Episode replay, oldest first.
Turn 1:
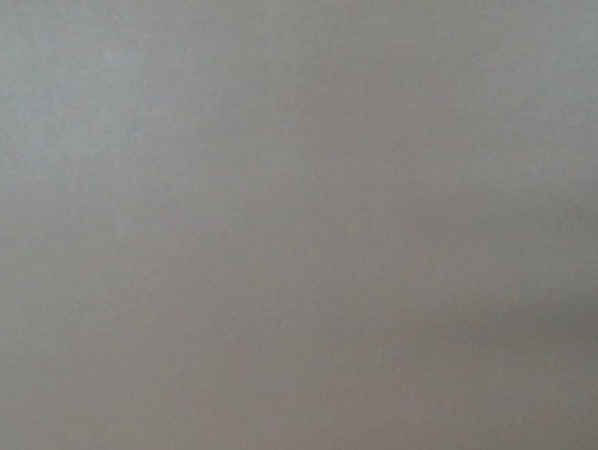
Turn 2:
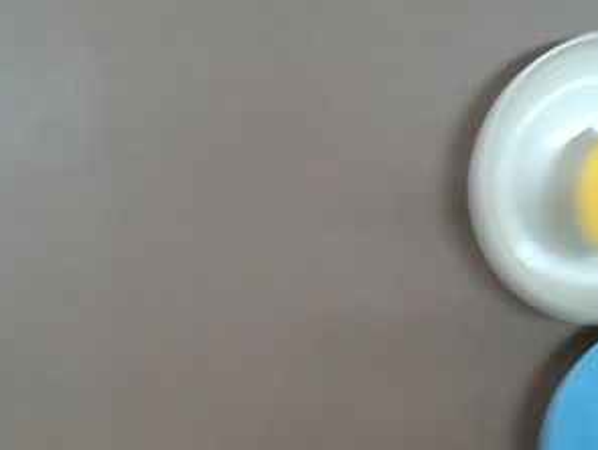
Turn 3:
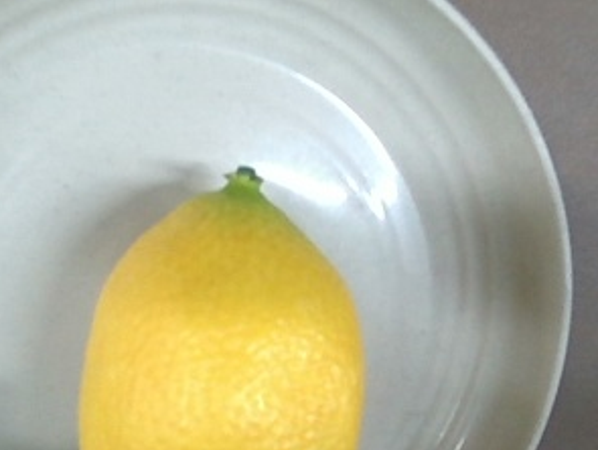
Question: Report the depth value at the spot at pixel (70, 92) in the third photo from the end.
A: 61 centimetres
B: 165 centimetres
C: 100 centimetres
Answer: A: 61 centimetres

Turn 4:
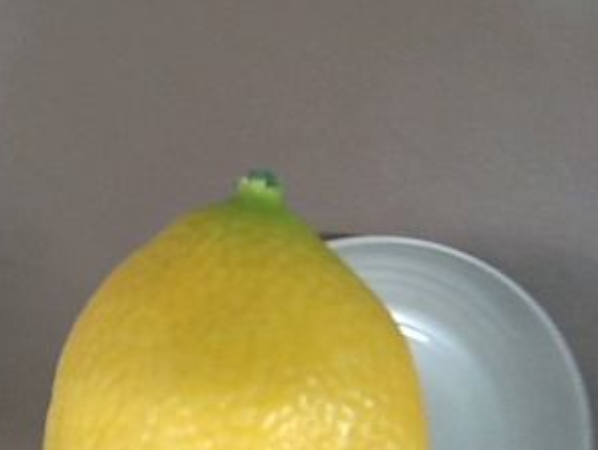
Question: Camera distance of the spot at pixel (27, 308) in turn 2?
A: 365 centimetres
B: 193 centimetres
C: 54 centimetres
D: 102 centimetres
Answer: C: 54 centimetres

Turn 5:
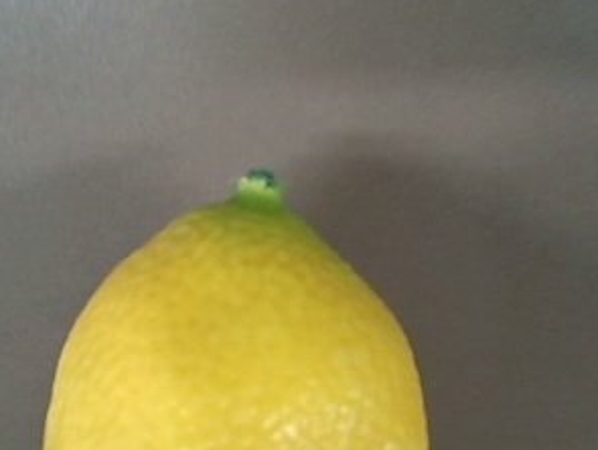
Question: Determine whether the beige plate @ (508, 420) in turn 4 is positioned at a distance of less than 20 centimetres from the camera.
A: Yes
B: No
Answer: B: No

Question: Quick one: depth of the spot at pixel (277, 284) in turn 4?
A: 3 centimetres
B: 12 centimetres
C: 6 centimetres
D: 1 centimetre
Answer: B: 12 centimetres

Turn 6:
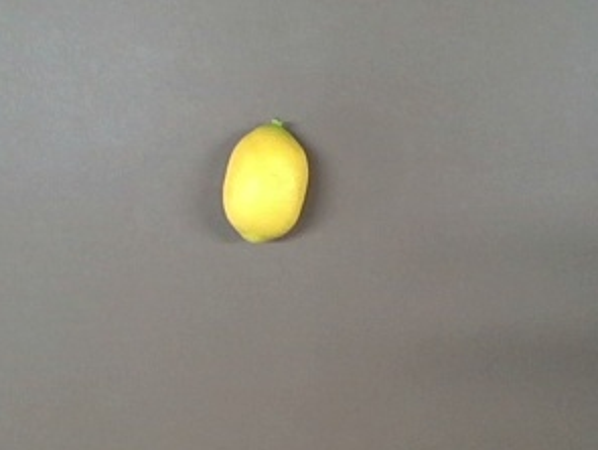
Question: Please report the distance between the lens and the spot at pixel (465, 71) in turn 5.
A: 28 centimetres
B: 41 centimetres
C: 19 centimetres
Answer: C: 19 centimetres

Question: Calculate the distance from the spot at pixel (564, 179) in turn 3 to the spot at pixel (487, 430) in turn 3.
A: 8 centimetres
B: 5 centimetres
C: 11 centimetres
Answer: A: 8 centimetres

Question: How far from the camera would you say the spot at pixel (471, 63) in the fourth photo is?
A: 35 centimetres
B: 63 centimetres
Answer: A: 35 centimetres

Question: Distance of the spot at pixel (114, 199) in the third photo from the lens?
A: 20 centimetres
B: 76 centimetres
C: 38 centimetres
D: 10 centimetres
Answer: A: 20 centimetres

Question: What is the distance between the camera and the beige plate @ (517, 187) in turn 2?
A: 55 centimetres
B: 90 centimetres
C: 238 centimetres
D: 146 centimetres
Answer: A: 55 centimetres

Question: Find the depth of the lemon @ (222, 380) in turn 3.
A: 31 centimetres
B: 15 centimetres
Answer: B: 15 centimetres

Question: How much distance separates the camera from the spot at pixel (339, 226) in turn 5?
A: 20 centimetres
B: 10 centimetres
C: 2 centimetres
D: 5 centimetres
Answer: A: 20 centimetres

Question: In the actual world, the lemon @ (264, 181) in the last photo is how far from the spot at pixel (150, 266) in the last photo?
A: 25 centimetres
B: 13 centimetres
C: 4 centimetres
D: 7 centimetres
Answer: B: 13 centimetres

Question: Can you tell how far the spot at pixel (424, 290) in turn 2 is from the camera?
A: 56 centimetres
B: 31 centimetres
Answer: A: 56 centimetres

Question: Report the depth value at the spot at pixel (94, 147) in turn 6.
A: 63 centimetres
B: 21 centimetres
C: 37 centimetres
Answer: A: 63 centimetres

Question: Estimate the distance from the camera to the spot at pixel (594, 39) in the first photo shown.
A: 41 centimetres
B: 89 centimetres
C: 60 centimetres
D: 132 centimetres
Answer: C: 60 centimetres

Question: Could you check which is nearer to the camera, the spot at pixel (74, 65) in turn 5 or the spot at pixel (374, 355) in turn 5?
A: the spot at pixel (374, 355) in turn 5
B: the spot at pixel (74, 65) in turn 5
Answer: A: the spot at pixel (374, 355) in turn 5

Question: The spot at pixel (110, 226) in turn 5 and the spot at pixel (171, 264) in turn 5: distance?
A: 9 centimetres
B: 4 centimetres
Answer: A: 9 centimetres

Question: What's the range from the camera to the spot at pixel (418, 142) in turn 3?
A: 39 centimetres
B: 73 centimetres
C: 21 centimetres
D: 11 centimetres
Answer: C: 21 centimetres

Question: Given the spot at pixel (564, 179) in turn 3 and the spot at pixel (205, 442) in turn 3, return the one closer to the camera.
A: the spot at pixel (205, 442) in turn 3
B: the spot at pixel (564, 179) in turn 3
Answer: A: the spot at pixel (205, 442) in turn 3

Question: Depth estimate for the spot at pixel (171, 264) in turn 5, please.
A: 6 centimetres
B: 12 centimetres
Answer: B: 12 centimetres

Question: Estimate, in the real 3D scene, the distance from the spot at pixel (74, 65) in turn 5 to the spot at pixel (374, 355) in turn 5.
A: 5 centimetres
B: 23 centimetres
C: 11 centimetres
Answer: C: 11 centimetres

